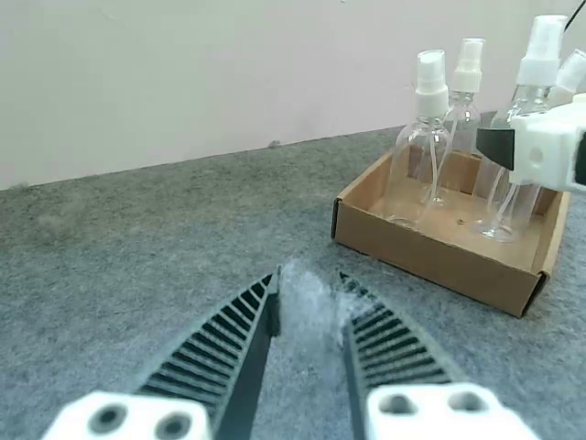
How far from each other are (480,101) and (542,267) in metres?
0.414

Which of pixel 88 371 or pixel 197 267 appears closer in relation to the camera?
pixel 88 371

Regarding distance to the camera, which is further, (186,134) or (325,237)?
(186,134)

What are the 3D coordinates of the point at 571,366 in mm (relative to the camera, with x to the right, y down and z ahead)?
(166, 88, 246)

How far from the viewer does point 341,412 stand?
8.68 inches

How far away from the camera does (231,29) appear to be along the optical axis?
411 mm

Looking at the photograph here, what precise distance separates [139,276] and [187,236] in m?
0.055

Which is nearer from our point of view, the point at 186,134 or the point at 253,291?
the point at 253,291

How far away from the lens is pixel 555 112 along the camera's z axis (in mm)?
229

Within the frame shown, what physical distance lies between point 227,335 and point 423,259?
225 millimetres

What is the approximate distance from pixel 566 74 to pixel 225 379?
33.1cm

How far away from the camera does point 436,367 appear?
89mm

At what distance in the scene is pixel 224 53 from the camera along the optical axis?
0.420 metres

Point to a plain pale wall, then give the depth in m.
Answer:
[183, 73], 0.414 m

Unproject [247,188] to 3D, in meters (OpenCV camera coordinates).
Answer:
(-0.045, -0.030, 0.414)

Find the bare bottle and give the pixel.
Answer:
(309, 308)

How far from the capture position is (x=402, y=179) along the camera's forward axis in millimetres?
335

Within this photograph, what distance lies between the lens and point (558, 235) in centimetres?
29.2

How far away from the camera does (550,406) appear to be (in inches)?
8.84
